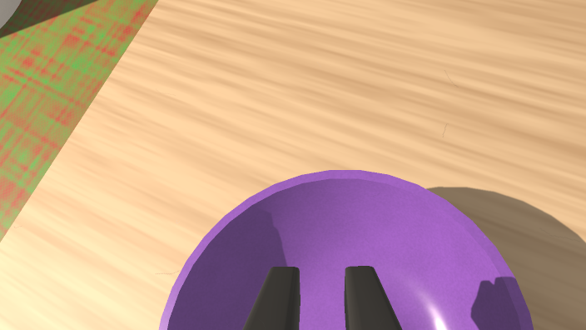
Question: Before grasping the spot at pixel column 50, row 195, does the gripper need to go left? Yes or no?
Answer: yes

Question: Check whether the bowl at column 330, row 233 sits less than 3 centimeters away from the jaw tips. Yes or no?
Answer: no

Question: How far must I translate sideways so my jaws align with the spot at pixel column 105, row 170? Roughly is fine.
Answer: 10 centimeters to the left

Question: How far to go forward till I'm level with the spot at pixel column 50, row 195? Roughly is fine.
Answer: 10 centimeters

